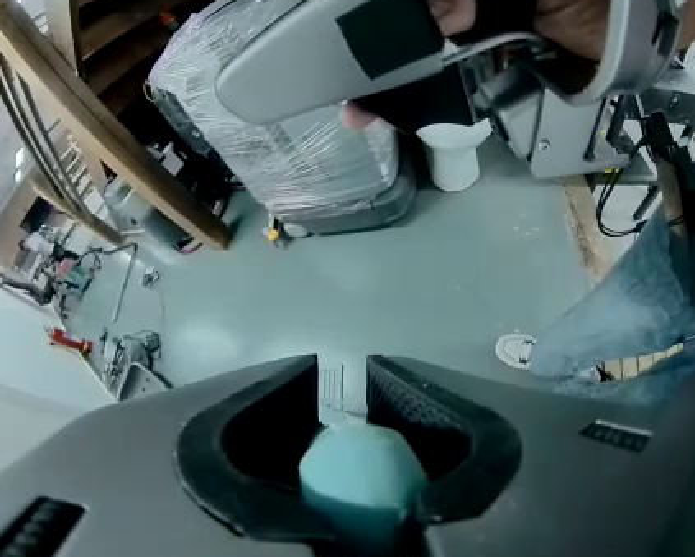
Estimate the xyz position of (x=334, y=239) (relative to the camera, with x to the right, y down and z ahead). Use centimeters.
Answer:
(-6.9, -20.6, 128.6)

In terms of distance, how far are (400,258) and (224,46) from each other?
1.034m

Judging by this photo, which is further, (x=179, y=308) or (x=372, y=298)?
(x=179, y=308)

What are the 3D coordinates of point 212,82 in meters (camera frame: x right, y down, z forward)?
(-0.425, -0.595, 0.568)

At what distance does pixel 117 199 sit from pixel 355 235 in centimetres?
151.7

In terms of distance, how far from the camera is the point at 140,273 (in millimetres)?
1898

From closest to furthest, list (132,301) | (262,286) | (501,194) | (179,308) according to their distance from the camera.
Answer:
(501,194) < (262,286) < (179,308) < (132,301)

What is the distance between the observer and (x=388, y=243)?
3.820 feet

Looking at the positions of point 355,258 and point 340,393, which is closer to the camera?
point 340,393

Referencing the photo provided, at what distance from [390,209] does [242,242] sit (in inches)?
39.36

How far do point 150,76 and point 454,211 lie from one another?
141.9 cm

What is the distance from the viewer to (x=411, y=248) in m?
1.112

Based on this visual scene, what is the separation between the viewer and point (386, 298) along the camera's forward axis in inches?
41.87

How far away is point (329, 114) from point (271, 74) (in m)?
0.785

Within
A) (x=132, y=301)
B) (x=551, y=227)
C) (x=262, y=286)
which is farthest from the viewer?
(x=132, y=301)

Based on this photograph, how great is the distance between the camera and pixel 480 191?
1.099 meters

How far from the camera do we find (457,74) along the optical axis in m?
0.086

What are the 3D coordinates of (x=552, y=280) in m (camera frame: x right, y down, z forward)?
(0.817, 0.032, 0.838)

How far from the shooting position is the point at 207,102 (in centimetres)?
63.5

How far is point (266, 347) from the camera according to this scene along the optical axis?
1164 mm

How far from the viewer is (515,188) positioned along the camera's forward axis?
1037mm

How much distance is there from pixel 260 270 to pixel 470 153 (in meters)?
1.256

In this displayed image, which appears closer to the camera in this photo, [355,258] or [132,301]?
[355,258]
